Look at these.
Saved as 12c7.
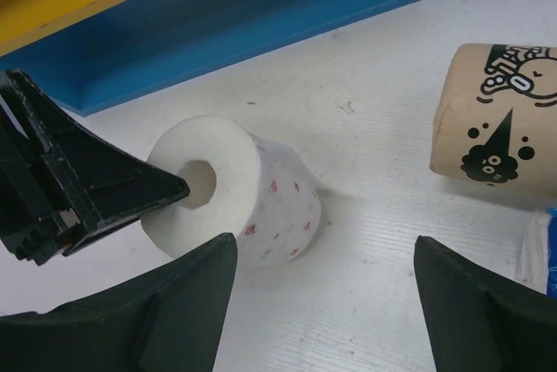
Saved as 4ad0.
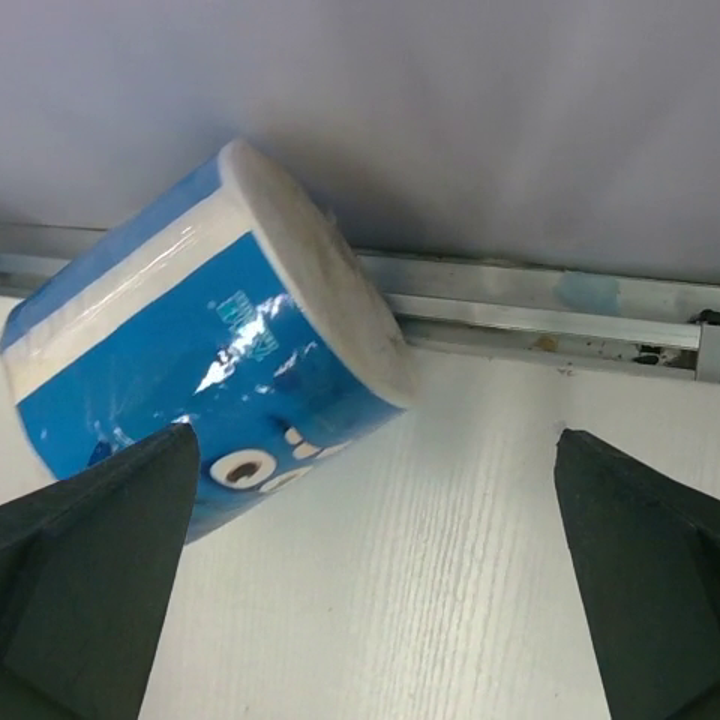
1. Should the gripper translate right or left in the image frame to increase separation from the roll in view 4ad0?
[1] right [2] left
1
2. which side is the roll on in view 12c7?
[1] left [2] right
2
